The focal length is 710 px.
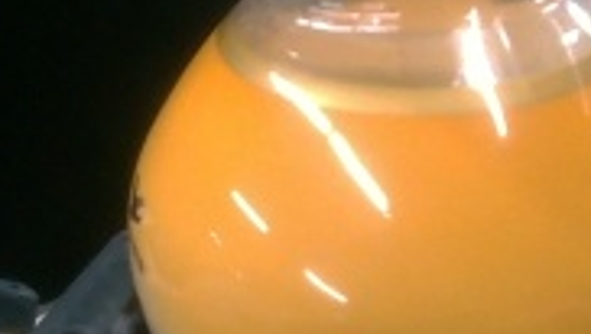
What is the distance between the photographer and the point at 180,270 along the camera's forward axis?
6.6cm

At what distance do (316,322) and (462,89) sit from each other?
0.023 m

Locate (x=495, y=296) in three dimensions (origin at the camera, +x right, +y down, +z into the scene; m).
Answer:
(0.016, 0.011, 0.056)

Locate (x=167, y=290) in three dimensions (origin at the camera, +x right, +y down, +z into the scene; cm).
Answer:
(-1.2, 1.2, 6.7)

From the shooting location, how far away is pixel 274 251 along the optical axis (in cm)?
6.0

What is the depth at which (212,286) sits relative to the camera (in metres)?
0.063

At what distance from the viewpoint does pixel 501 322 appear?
56 mm

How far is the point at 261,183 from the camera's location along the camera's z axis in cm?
6.2

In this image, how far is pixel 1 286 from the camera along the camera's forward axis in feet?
0.969

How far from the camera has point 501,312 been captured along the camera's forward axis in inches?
2.19

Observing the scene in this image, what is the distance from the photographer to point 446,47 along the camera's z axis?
6.0 centimetres
